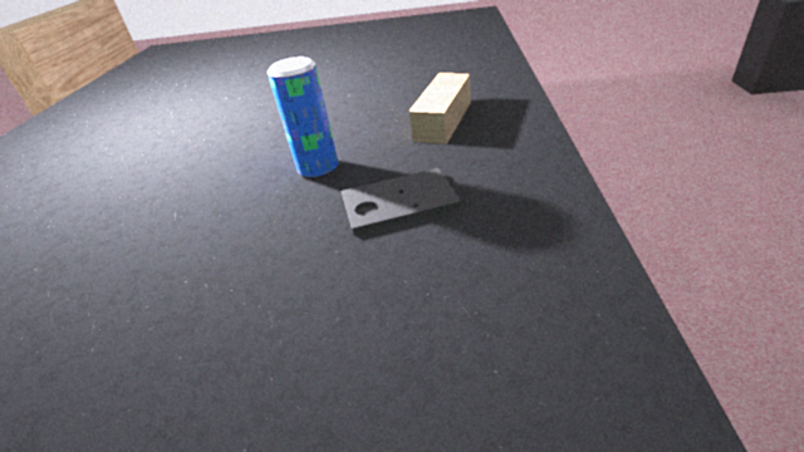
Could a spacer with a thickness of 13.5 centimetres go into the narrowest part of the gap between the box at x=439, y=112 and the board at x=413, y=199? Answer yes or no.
No
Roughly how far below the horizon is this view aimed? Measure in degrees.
About 38 deg
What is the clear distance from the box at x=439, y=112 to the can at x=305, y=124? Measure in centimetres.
About 10.4 centimetres
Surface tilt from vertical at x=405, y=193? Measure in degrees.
About 89 deg
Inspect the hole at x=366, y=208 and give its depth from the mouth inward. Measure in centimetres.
About 0.7 centimetres
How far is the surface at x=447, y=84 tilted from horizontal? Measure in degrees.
About 0 deg
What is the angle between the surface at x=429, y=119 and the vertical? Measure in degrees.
About 0 deg
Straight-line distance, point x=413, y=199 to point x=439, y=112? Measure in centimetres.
About 14.4 centimetres
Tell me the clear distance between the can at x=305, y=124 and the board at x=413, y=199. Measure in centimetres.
About 5.6 centimetres
